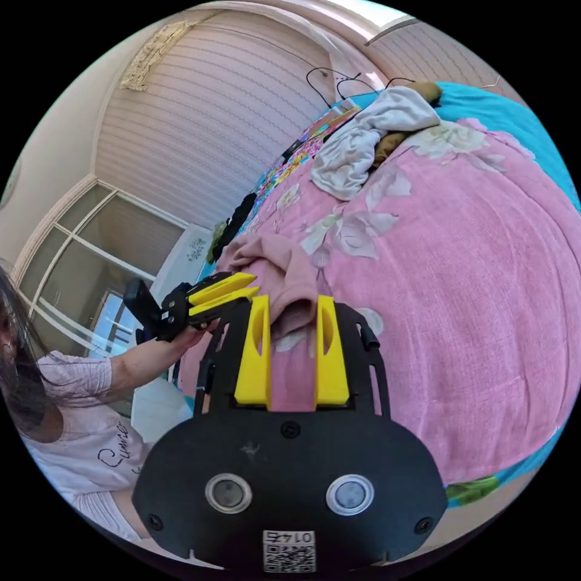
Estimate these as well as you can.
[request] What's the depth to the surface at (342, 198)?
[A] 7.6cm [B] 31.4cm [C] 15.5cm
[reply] B
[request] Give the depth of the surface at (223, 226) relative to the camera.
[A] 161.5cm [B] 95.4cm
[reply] A
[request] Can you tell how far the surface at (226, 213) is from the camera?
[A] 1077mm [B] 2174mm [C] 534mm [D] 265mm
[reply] B
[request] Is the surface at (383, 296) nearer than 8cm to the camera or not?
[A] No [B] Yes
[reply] A
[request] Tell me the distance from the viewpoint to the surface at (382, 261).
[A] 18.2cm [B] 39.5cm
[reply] A
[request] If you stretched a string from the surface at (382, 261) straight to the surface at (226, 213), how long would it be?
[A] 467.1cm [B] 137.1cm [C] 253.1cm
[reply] C
